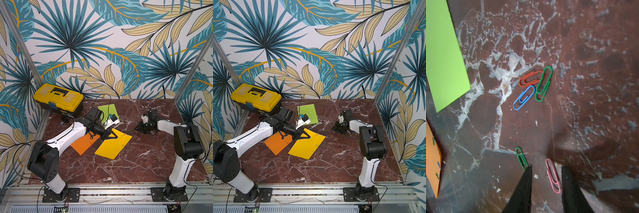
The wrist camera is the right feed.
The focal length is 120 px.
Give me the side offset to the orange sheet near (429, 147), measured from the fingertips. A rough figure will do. 30 centimeters to the left, approximately.
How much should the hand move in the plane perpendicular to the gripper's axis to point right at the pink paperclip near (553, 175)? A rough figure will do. 1 centimeter to the right and 1 centimeter down in the tool frame.
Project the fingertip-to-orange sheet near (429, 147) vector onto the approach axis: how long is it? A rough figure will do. I'd say 16 centimeters.
